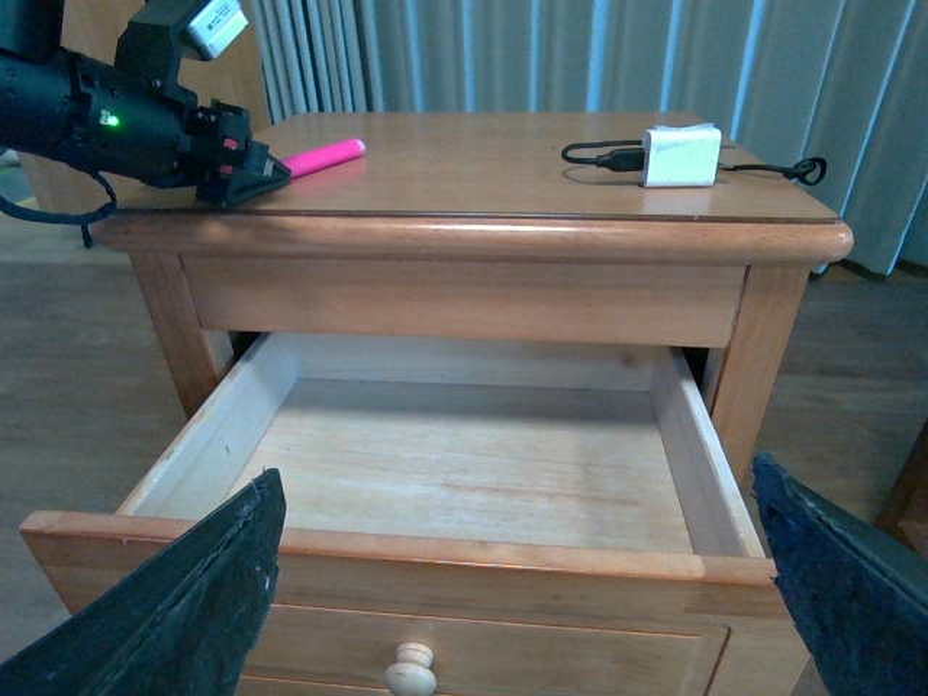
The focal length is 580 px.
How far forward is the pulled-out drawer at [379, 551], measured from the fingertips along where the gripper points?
about 102 millimeters
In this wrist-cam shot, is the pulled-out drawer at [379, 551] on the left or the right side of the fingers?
left
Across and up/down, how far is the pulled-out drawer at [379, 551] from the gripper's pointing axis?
46 millimeters left; 134 millimeters down
